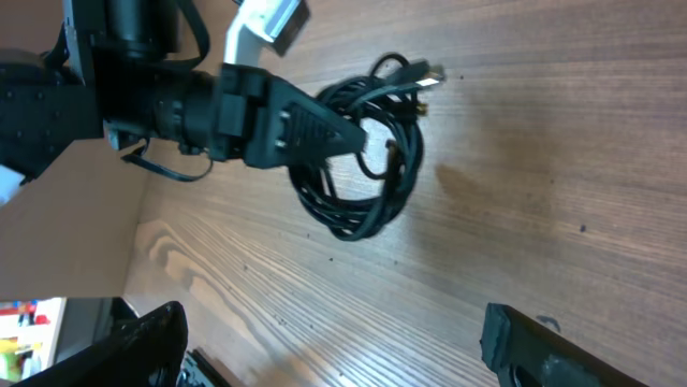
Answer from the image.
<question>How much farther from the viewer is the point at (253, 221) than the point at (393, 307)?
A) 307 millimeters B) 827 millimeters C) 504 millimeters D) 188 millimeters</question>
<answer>D</answer>
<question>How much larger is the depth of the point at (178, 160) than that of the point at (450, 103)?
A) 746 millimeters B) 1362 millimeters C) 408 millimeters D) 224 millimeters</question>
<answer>C</answer>
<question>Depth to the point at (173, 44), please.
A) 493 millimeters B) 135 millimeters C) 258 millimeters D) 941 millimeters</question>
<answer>C</answer>
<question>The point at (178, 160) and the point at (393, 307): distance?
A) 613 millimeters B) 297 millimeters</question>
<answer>A</answer>
